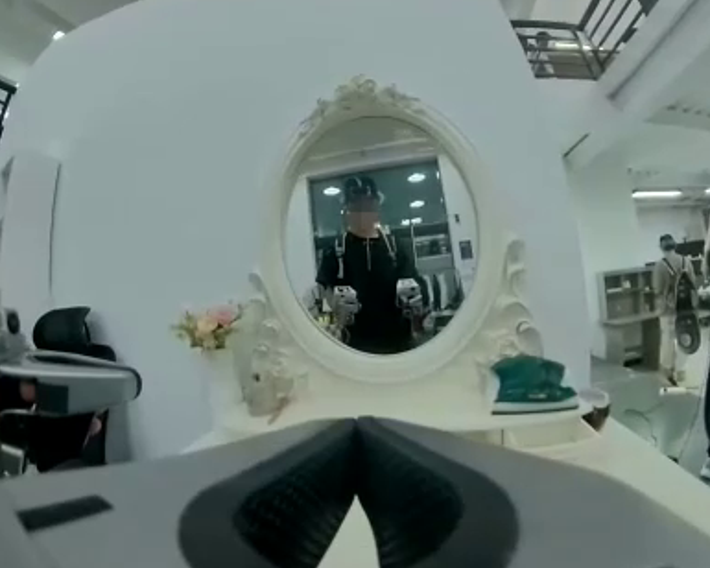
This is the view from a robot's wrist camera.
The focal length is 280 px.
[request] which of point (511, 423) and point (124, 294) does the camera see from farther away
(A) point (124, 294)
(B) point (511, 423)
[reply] (A) point (124, 294)
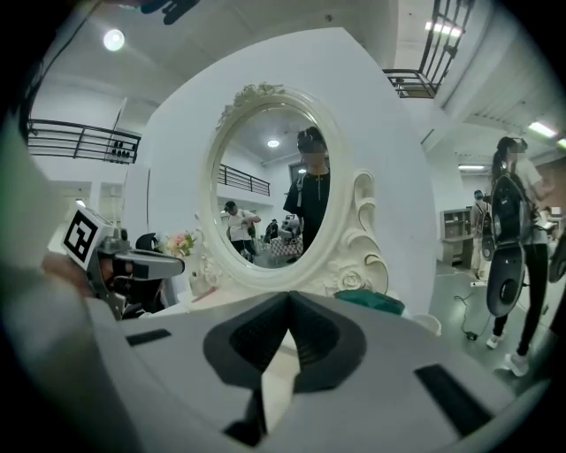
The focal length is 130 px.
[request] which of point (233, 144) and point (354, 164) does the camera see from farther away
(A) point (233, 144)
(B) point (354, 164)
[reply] (A) point (233, 144)
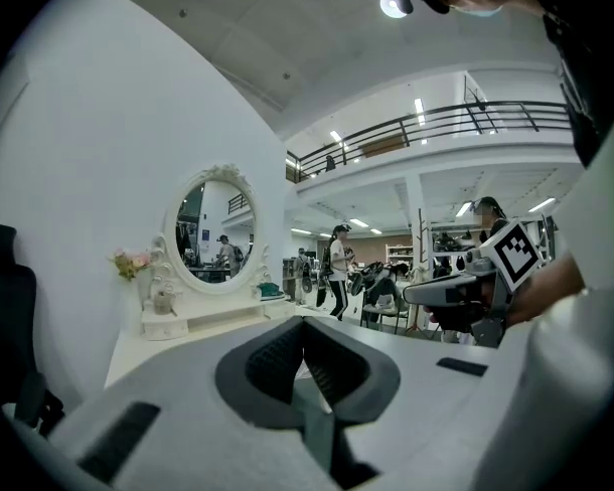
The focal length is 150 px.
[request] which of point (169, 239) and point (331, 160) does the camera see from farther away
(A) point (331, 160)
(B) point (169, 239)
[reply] (A) point (331, 160)
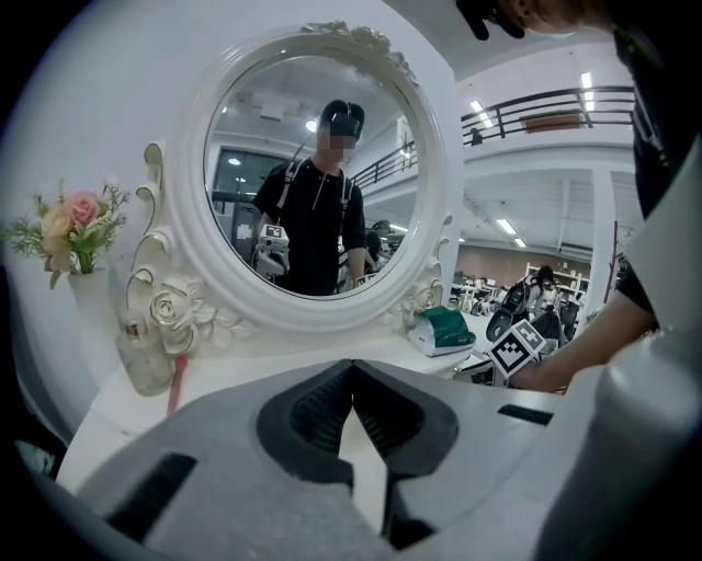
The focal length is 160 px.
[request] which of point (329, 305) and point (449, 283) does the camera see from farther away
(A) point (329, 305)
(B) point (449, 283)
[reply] (B) point (449, 283)
